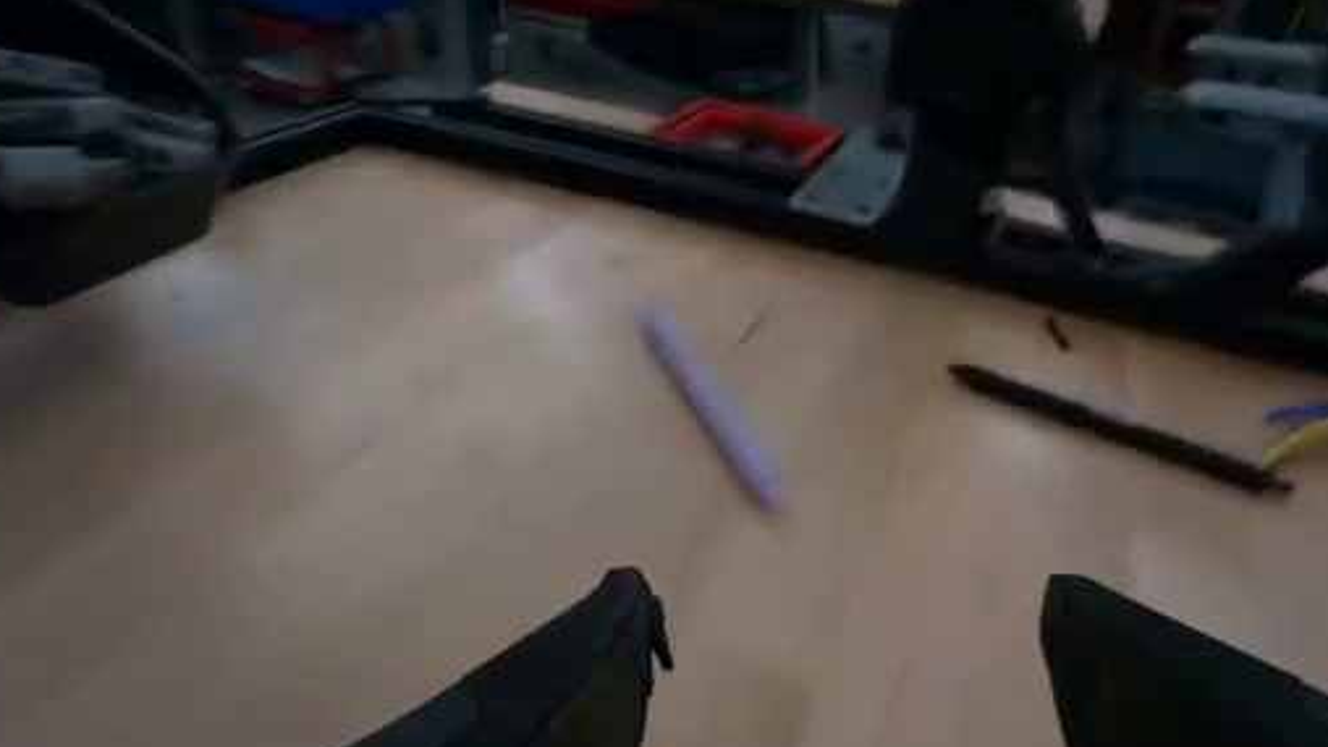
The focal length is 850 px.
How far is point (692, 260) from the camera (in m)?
0.449
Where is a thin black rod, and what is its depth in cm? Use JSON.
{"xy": [1263, 266], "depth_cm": 40.6}
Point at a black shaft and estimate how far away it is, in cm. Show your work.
Pixel: (1007, 391)
Opposite edges: (949, 368), (1286, 491)
Size in pixels = sqrt((1286 - 949)^2 + (491 - 368)^2) = 359 px
Actual size: about 14.2 cm
Depth = focal length * actual size / size in pixels = 850 * 14.2 / 359 = 33.6 cm
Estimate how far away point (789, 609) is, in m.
0.255
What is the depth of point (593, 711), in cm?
8.0
